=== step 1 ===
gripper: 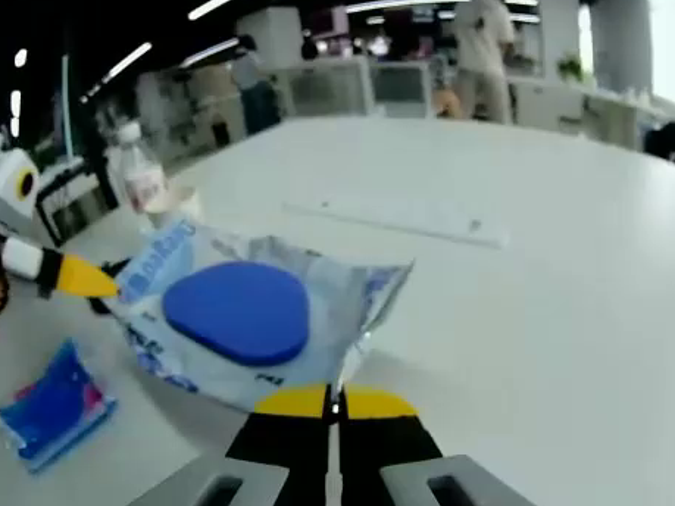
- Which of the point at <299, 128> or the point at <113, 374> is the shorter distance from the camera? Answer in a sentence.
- The point at <113, 374> is the nearer one.
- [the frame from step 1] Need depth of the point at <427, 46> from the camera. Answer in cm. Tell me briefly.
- Depth: 211.7 centimeters.
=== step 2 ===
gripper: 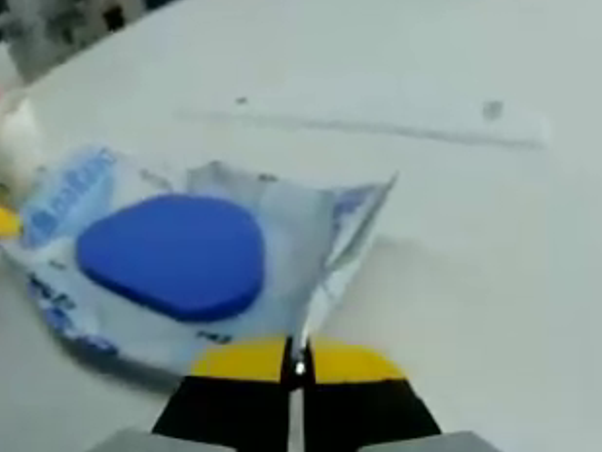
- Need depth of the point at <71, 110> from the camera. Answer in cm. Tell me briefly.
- Approximately 41.7 centimeters.
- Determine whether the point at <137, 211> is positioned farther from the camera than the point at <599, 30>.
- no
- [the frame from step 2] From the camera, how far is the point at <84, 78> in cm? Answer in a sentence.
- I'd say 50.7 centimeters.
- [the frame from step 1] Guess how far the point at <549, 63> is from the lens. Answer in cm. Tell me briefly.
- Maybe 338.9 centimeters.
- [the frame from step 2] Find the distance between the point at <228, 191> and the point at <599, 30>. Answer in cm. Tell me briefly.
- About 40.8 centimeters, straight-line.
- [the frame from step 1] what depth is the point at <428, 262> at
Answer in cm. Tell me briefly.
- Maybe 29.0 centimeters.
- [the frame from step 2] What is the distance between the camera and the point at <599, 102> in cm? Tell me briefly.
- 23.0 centimeters.
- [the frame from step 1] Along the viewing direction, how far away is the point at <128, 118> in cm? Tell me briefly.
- About 398.0 centimeters.
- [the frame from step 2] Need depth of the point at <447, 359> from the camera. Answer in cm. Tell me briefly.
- Depth: 14.1 centimeters.
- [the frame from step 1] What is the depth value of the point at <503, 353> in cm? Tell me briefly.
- Somewhere near 19.2 centimeters.
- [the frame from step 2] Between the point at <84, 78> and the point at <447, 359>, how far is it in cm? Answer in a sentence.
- It comes to 57.5 centimeters.
